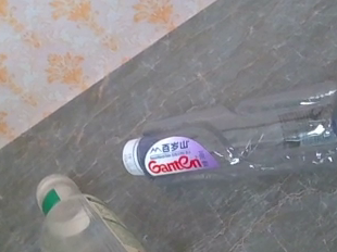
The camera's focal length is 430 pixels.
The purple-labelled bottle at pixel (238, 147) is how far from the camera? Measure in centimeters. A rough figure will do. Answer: 29 centimeters
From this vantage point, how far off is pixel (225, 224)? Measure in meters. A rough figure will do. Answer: 0.31 meters
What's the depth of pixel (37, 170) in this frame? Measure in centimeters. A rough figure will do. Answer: 52 centimeters
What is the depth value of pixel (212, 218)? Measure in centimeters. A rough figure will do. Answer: 32 centimeters
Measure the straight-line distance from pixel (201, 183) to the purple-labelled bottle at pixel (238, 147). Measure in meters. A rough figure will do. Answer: 0.07 meters
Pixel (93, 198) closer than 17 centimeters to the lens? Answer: no
